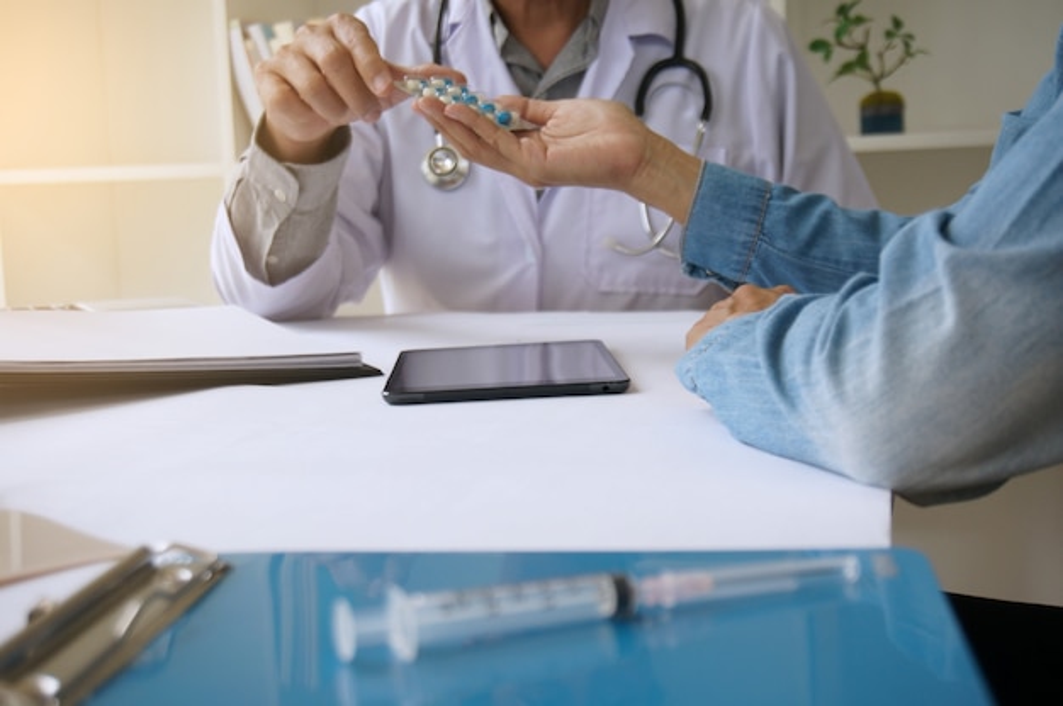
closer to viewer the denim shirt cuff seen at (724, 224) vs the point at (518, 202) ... the denim shirt cuff seen at (724, 224)
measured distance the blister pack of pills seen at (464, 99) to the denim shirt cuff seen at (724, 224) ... 0.22 m
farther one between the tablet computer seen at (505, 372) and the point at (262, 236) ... the point at (262, 236)
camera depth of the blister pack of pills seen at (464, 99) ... 1.22 m
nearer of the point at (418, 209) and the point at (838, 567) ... the point at (838, 567)
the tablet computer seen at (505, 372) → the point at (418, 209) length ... 0.54 m
